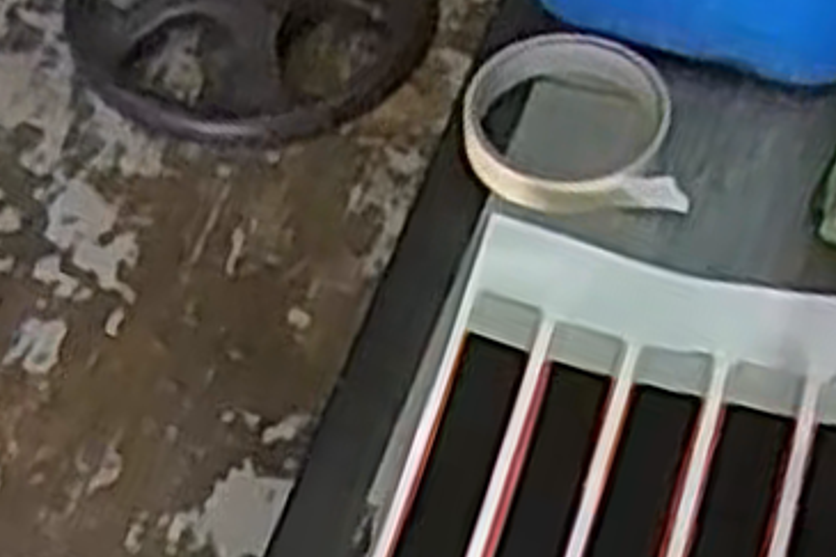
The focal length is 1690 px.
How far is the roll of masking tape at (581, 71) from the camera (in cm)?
72.7
